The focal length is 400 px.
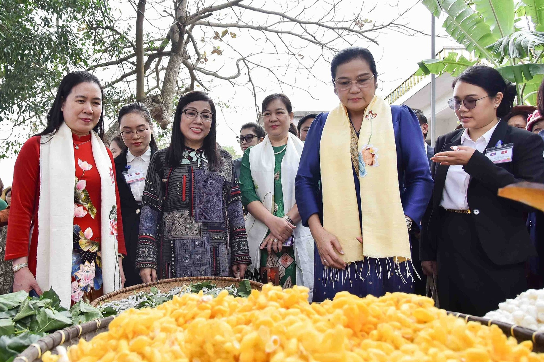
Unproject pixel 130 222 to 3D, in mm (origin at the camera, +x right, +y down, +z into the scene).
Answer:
(-1010, 295, 2842)

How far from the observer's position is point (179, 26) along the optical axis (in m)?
6.91

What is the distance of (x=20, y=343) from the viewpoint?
4.28 feet

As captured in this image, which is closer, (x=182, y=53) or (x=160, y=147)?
(x=182, y=53)

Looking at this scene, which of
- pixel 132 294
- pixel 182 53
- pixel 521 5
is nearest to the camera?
pixel 132 294

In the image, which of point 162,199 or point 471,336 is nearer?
point 471,336

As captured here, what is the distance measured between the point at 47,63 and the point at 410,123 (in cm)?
511

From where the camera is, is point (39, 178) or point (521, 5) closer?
point (39, 178)

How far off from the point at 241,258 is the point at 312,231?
0.69 meters

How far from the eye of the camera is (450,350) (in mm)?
852

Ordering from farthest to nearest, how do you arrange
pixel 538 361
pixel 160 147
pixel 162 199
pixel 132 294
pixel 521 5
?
pixel 160 147, pixel 521 5, pixel 162 199, pixel 132 294, pixel 538 361

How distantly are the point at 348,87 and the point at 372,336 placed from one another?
4.58ft

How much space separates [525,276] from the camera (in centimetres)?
196

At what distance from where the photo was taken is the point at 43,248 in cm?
208

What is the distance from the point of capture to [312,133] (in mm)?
2188

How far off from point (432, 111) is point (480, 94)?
425cm

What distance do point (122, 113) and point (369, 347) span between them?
9.14ft

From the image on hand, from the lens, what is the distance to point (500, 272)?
1920 millimetres

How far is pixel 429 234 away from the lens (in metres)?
2.23

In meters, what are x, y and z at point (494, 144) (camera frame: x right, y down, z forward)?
(1.17, -0.19, 2.09)

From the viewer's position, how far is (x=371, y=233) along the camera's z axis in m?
1.84

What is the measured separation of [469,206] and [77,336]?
184 cm

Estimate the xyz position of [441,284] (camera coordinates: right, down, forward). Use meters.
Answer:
(0.90, 0.55, 2.12)
